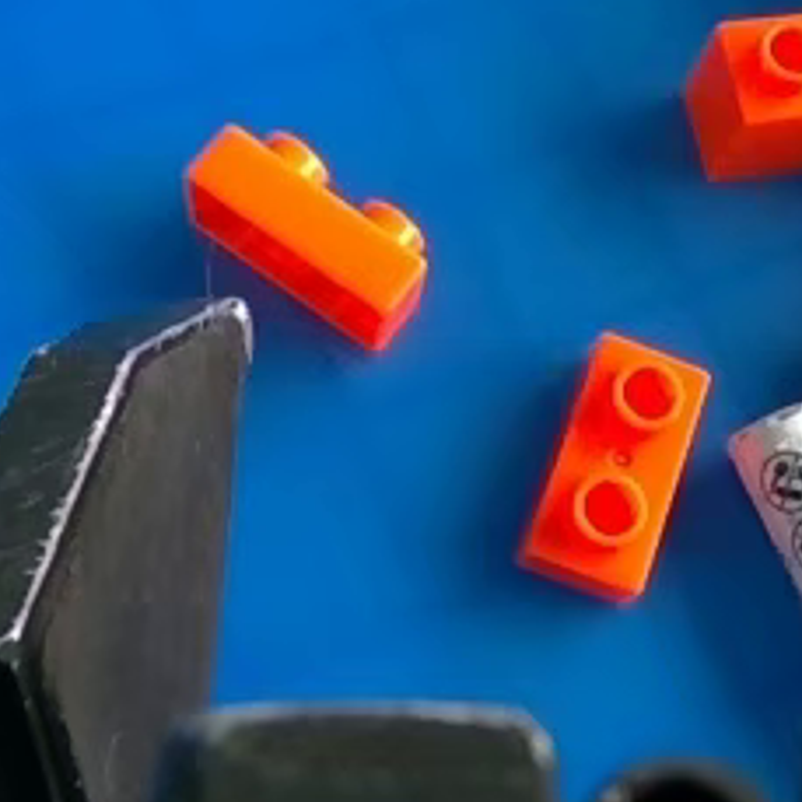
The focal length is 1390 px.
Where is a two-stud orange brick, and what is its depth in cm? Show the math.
Pixel: (621, 460)
Endpoints: (576, 585), (661, 355)
Apparent size = √((661 − 576)² + (585 − 355)²) = 245 px
True size ≈ 2.9 cm
Distance = focal length × true size / apparent size = 1390 × 2.9 / 245 = 16.5 cm
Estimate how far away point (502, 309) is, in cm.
18.0
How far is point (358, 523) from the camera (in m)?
0.167
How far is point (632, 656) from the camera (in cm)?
16.8
